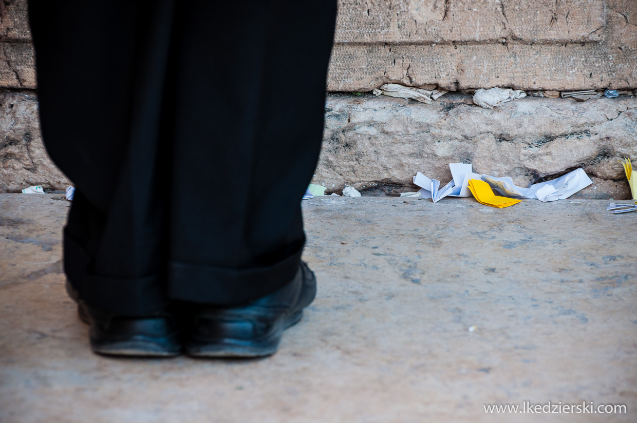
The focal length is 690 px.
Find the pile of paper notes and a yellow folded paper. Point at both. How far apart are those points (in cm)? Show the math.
Pile of paper notes: at (498, 188), depth ≈ 99.8 cm
Yellow folded paper: at (489, 195), depth ≈ 98.0 cm
Offset across the image ≈ 2.1 cm
Depth offset = 99.8 − 98.0 = 1.8 cm
Straight-line distance = √(offset across the image² + depth offset²) = √(2.1² + 1.8²) = 2.8 cm
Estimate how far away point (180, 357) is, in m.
0.601
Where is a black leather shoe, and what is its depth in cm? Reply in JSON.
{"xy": [251, 322], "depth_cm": 59.2}
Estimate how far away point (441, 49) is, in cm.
97.9
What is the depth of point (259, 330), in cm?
59.6
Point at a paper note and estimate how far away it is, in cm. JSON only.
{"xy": [563, 186], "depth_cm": 100.4}
